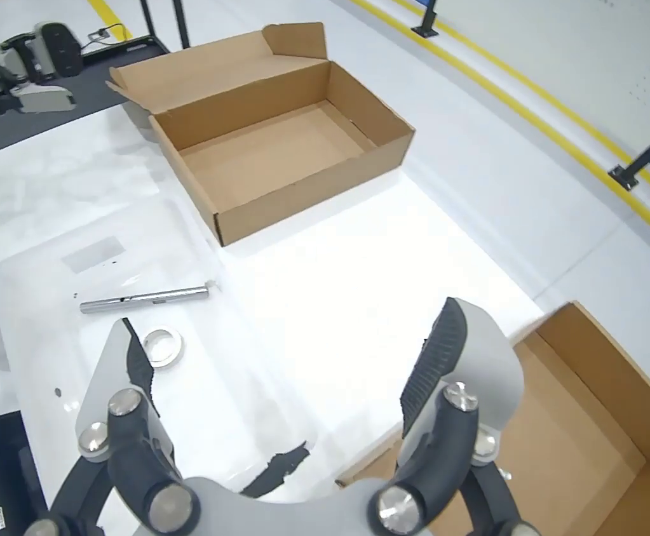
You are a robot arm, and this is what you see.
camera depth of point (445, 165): 1.526 metres.
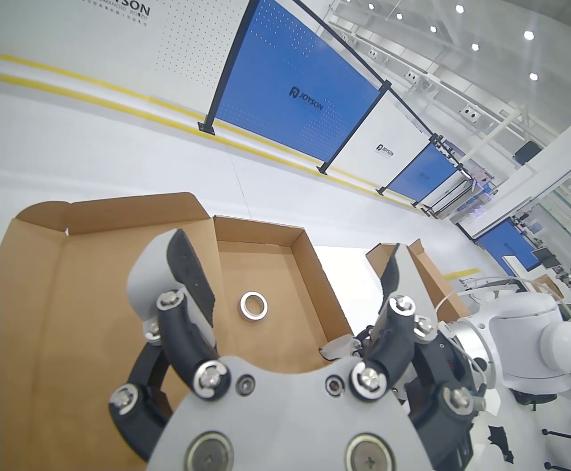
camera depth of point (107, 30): 1.261 metres.
